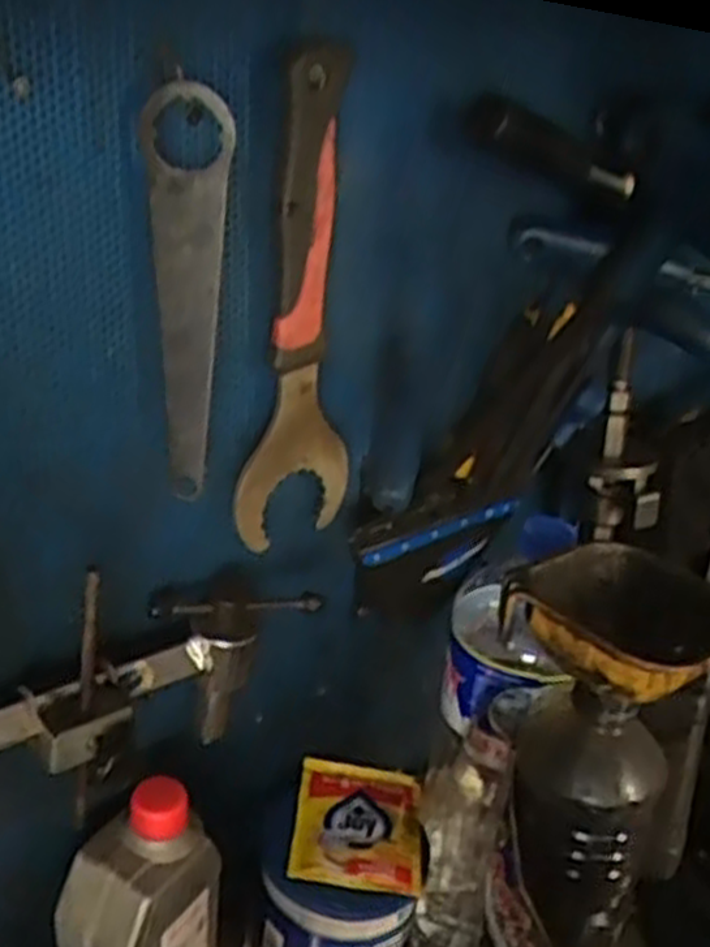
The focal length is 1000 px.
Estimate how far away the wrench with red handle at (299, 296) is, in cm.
50.3
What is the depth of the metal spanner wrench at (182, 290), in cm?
44.9
